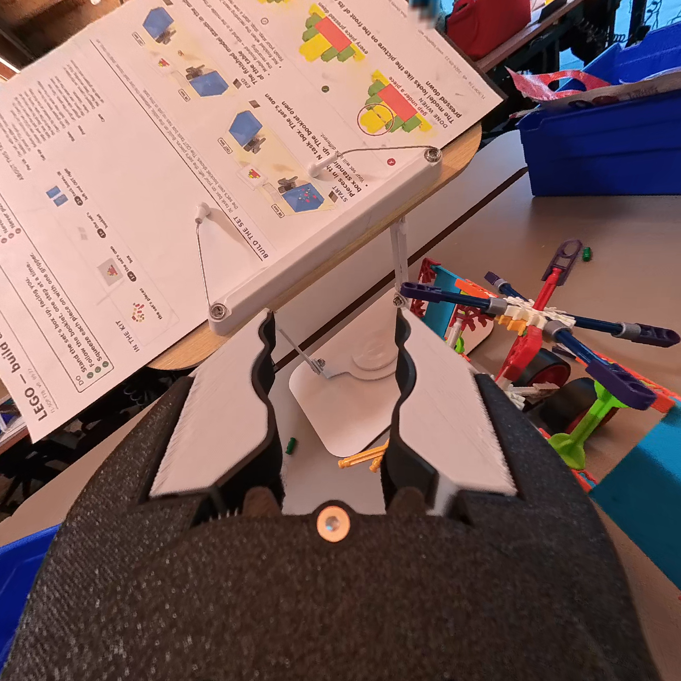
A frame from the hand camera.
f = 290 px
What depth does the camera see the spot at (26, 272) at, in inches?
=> It's roughly 8.8 inches from the lens.
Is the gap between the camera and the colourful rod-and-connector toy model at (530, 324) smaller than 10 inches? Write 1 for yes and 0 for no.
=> 1
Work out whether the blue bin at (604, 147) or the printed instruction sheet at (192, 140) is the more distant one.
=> The blue bin, it's more distant.
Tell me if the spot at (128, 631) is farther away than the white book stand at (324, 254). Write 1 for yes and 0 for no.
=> 0
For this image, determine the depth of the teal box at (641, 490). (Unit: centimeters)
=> Looks like 12.3 centimeters.
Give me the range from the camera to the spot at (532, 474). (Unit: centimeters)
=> Its depth is about 6.3 centimeters.
